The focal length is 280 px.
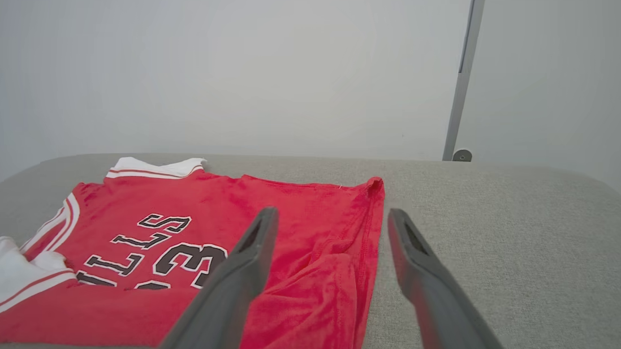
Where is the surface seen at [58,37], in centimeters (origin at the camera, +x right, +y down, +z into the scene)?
(-57.6, -31.4, 63.3)

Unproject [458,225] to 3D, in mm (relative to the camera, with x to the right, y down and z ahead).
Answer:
(159, 55, 289)

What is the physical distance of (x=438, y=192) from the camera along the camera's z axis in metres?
0.341

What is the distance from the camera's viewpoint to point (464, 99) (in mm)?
559

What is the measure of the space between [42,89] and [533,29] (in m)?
1.104

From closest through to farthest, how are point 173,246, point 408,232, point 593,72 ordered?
point 408,232 < point 173,246 < point 593,72

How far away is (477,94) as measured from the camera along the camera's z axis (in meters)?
0.546

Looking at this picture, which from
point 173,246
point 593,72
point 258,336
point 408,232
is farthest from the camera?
point 593,72

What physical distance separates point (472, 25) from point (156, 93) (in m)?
0.705

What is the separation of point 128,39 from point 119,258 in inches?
21.37

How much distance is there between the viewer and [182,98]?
2.238 ft

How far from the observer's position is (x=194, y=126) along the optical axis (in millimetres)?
720

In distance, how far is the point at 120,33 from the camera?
61.6 centimetres

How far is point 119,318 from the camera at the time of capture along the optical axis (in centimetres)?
23.1

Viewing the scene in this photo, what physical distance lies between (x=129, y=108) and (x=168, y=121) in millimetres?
101

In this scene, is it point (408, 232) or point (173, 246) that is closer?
point (408, 232)

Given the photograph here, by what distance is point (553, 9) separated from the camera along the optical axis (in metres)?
0.435

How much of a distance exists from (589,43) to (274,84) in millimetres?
613

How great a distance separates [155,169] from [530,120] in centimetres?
71.0

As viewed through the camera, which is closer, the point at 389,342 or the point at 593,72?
the point at 389,342

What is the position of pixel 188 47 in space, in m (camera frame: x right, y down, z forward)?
(-0.267, -0.278, 0.614)

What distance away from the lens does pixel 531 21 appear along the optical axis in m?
0.456
